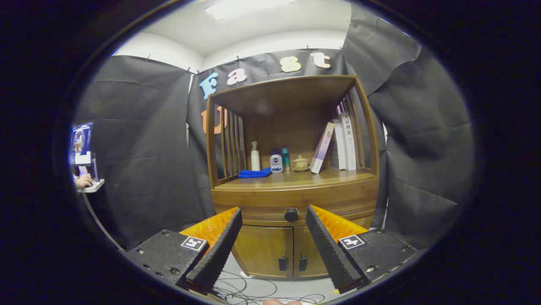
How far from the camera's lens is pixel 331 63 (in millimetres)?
882

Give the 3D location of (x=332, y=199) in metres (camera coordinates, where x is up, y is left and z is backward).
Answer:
(-0.145, -0.164, -0.337)

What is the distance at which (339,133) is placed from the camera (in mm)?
519

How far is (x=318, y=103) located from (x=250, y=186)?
1.735 ft

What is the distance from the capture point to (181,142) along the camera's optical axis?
1059mm

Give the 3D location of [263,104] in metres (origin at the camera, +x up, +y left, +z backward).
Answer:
(0.261, 0.052, -0.593)

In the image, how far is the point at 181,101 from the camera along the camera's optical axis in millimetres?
1056

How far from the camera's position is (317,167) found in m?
0.514

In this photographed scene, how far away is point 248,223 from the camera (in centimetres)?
37.7

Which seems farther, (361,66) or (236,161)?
(361,66)

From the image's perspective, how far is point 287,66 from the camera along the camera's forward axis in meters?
0.973

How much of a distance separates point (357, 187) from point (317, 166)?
0.693 ft

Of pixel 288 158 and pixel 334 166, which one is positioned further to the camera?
pixel 288 158

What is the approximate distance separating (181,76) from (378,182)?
74.84 inches

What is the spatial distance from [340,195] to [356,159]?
0.232m

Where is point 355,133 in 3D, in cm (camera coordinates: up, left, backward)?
(9.6, -32.4, -47.0)

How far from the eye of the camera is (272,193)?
37.1cm

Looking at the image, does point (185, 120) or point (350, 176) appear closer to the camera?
point (350, 176)

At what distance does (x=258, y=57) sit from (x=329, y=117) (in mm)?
1068

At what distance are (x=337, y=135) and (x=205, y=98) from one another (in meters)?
1.275

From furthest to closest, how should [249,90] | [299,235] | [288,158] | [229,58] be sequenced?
[229,58], [288,158], [249,90], [299,235]

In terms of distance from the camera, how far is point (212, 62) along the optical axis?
1219mm

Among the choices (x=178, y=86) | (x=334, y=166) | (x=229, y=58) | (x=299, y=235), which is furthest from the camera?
(x=229, y=58)
